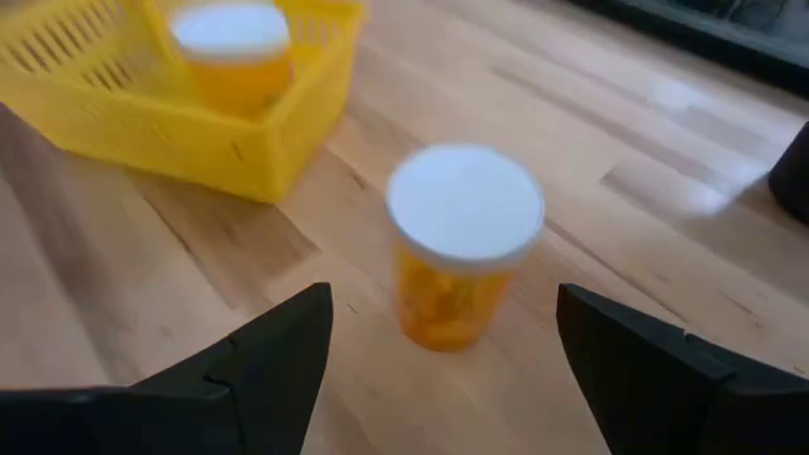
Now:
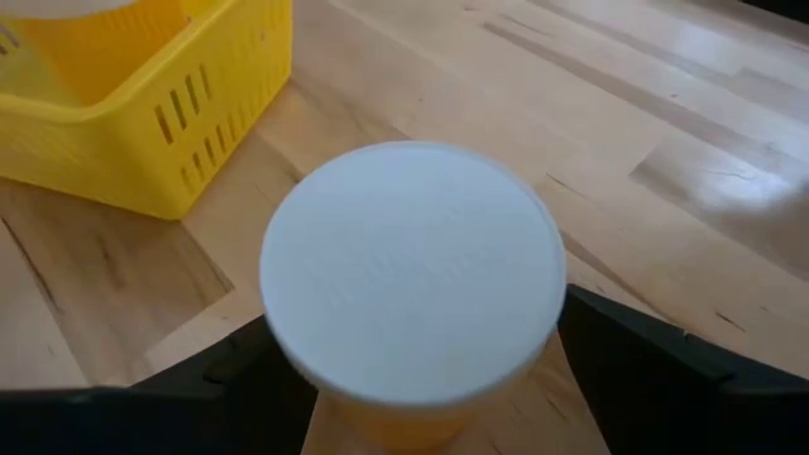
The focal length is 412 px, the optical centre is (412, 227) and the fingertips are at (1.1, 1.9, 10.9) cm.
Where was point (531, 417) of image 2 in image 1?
[523, 332]
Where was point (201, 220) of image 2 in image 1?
[290, 205]
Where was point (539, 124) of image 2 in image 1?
[531, 143]
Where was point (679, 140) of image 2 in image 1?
[637, 158]
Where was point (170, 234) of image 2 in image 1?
[267, 213]
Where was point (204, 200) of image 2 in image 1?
[292, 191]
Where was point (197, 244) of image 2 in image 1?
[289, 220]
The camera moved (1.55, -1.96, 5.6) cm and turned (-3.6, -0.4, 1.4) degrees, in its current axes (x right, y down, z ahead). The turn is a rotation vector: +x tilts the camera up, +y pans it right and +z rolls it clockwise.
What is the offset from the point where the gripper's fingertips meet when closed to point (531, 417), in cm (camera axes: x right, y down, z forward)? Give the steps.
Same point in image 1: (523, 332)
Lens distortion: small
Without the rotation = (523, 332) rotated by (3.6, 0.4, -1.4) degrees = (527, 302)
Parallax in y = 302 - 417 = -115 px
Pixels from centre = 302 - 227 = 75 px
Depth = (focal length * move down - pixels from centre * move ahead) / parallax = (412 * (-1.96) - 75 * 5.6) / (-115) = (-807.52 - 420) / (-115) = -1227.52 / (-115) = 10.7 cm
Right of the camera = (x - centre x) * depth / focal length = (531 - 412) * 10.7 / 412 = 3.1 cm
Down from the camera = (y - centre y) * depth / focal length = (417 - 227) * 10.7 / 412 = 4.9 cm
From the fingertips = (right, down, depth) - fingertips = (3.1, 4.9, 10.7) - (1.1, 1.9, 10.9) = (2.0, 3.0, -0.2) cm
Would closing now pinch that exact spot? no
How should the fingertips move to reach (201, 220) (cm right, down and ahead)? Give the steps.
Same point in image 1: (290, 205)
Lens distortion: small
Without the rotation = (290, 205) rotated by (3.6, 0.4, -1.4) degrees = (292, 182)
Parallax in x = 292 - 201 = 91 px
Pixels from centre = 292 - 412 = -120 px
Depth = (focal length * move right - pixels from centre * move ahead) / parallax = (412 * 1.55 - (-120) * 5.6) / 91 = (638.6 - (-672)) / 91 = 1310.6 / 91 = 14.4 cm
Right of the camera = (x - centre x) * depth / focal length = (201 - 412) * 14.4 / 412 = -7.4 cm
Down from the camera = (y - centre y) * depth / focal length = (220 - 227) * 14.4 / 412 = -0.2 cm
From the fingertips = (right, down, depth) - fingertips = (-7.4, -0.2, 14.4) - (1.1, 1.9, 10.9) = (-8.5, -2.1, 3.5) cm
Would closing now pinch that exact spot? no
